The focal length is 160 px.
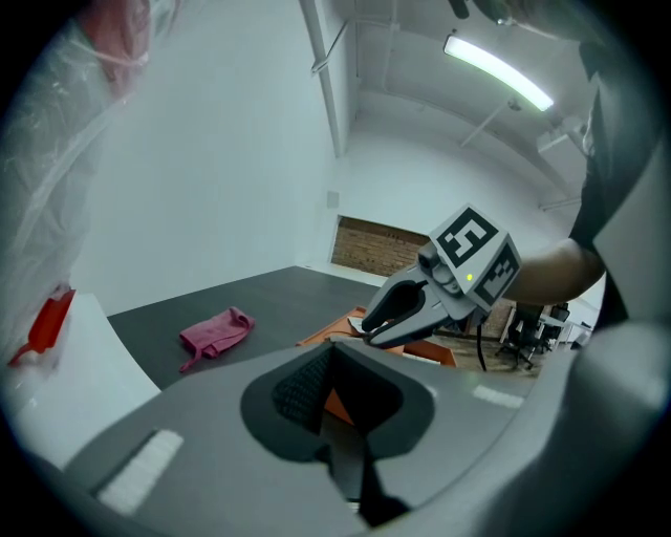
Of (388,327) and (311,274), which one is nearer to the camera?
(388,327)

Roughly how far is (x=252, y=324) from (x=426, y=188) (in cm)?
223.0

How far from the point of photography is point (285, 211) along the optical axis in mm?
868

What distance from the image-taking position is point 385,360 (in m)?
0.07

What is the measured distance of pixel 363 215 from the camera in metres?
1.83

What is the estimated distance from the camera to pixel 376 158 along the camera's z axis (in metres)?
1.71

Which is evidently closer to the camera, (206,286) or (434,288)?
(434,288)

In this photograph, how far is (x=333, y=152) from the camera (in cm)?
144.9

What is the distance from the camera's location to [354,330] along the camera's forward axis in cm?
29.0

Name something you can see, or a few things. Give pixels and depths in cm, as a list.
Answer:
- tray (435, 356): 30.7 cm

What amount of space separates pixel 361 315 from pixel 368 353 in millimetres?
308

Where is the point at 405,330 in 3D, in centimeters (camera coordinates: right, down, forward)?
(8.1, 6.9, 15.7)

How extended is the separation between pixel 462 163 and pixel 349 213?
1.79m

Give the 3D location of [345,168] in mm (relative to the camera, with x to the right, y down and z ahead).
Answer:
(181, -1230, 1767)

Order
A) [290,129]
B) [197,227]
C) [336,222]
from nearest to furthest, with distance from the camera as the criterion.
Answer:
[197,227] < [290,129] < [336,222]

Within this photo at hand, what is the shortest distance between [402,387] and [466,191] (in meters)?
2.58

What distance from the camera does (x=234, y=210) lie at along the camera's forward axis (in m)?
0.49

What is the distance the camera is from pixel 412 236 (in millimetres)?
1909
